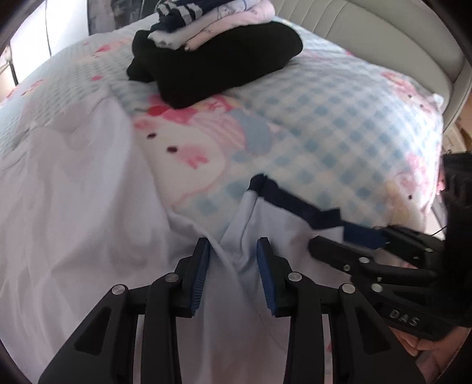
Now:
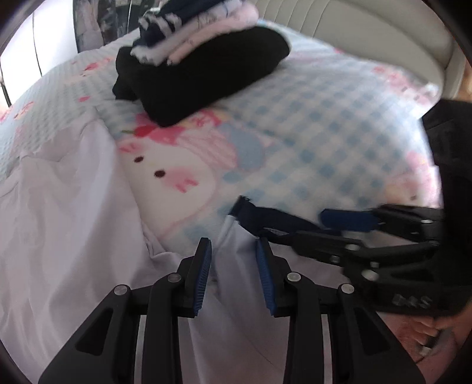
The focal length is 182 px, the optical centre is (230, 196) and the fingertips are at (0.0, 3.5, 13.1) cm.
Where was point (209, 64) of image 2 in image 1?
[225, 53]
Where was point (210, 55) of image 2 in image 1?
[226, 45]
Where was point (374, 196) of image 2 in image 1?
[374, 189]
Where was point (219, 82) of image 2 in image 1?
[232, 71]
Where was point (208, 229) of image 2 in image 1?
[218, 204]
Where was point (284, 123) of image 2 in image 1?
[292, 114]
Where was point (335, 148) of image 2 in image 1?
[339, 141]
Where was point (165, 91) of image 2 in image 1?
[180, 75]
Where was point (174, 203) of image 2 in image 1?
[185, 176]
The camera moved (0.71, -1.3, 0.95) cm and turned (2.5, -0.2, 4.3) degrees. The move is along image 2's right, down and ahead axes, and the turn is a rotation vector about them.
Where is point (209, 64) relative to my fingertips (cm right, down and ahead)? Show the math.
Same point in image 1: (225, 53)
Lens distortion: too large to triangulate
Depth by eye ≈ 20.4 cm
Right of the camera ≈ -3.0 cm
Down from the camera ≈ -18.4 cm
From the fingertips = (right, down, depth) - fingertips = (-3.0, -18.4, 20.4) - (0.0, 3.5, 13.1) = (-3.0, -21.9, 7.3) cm
Would the fingertips close on that exact spot? no
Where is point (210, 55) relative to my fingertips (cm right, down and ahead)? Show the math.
Same point in image 1: (226, 45)
Lens distortion: too large to triangulate
Depth by eye ≈ 19.8 cm
Right of the camera ≈ -2.9 cm
Down from the camera ≈ -19.8 cm
From the fingertips = (right, down, depth) - fingertips = (-2.9, -19.8, 19.8) - (0.0, 3.5, 13.1) = (-2.9, -23.3, 6.7) cm
Would the fingertips close on that exact spot? no
